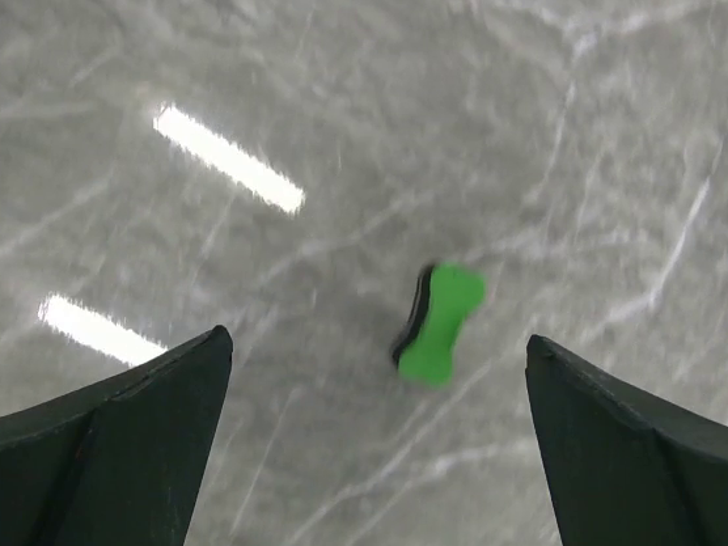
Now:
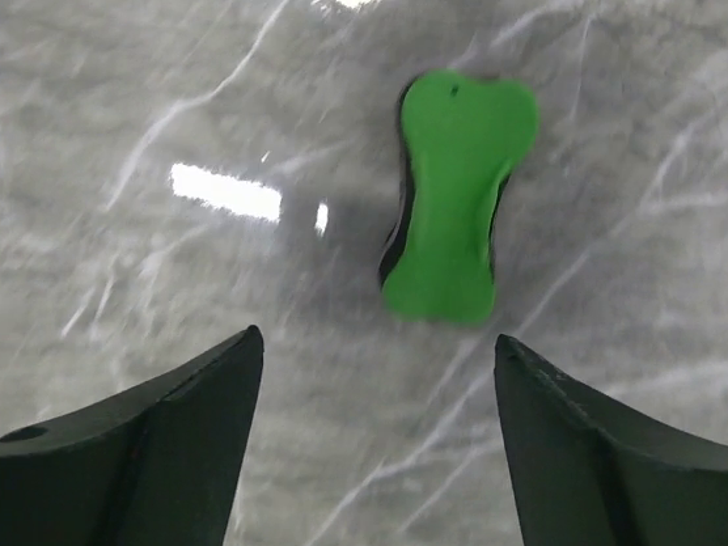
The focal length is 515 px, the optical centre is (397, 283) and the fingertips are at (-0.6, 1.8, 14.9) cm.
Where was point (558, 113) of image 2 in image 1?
[488, 293]
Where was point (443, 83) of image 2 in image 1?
[450, 268]
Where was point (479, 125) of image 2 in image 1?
[462, 289]
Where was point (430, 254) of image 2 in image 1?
[428, 343]
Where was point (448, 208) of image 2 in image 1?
[441, 323]
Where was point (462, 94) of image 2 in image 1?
[457, 275]
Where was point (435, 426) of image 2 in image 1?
[390, 460]
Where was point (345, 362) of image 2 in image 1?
[353, 405]
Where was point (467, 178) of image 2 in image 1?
[452, 311]
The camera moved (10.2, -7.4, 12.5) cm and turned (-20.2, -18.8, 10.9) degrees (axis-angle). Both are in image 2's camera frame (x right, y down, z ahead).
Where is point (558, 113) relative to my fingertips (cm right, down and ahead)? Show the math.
Same point in image 1: (488, 293)
Lens distortion: small
Without the rotation = (488, 293) rotated by (20.2, 18.8, -10.9) degrees = (676, 53)
Disparity in x = 676 − 558 = 118 px
Pixels from centre = 676 − 397 = 279 px
Depth = (focal length × move right − pixels from centre × move ahead) ÷ disparity = (515 × 10.2 − 279 × 12.5) ÷ 118 = (5253 − 3487.5) ÷ 118 = 1765.5 ÷ 118 = 15.0 cm
Right of the camera = (x − centre x) × depth ÷ focal length = (558 − 397) × 15.0 ÷ 515 = 4.7 cm
Down from the camera = (y − centre y) × depth ÷ focal length = (113 − 283) × 15.0 ÷ 515 = -5.0 cm
From the fingertips = (right, down, depth) − fingertips = (4.7, -5.0, 15.0) − (-0.6, 1.8, 14.9) = (5.3, -6.8, 0.1) cm
Between the fingers? no
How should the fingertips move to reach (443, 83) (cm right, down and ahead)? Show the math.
Same point in image 1: (450, 268)
Lens distortion: small
Without the rotation = (450, 268) rotated by (20.2, 18.8, -10.9) degrees = (623, 34)
Disparity in x = 623 − 443 = 180 px
Pixels from centre = 623 − 397 = 226 px
Depth = (focal length × move right − pixels from centre × move ahead) ÷ disparity = (515 × 10.2 − 226 × 12.5) ÷ 180 = (5253 − 2825) ÷ 180 = 2428 ÷ 180 = 13.5 cm
Right of the camera = (x − centre x) × depth ÷ focal length = (443 − 397) × 13.5 ÷ 515 = 1.2 cm
Down from the camera = (y − centre y) × depth ÷ focal length = (83 − 283) × 13.5 ÷ 515 = -5.2 cm
From the fingertips = (right, down, depth) − fingertips = (1.2, -5.2, 13.5) − (-0.6, 1.8, 14.9) = (1.8, -7.0, -1.4) cm
Between the fingers? no
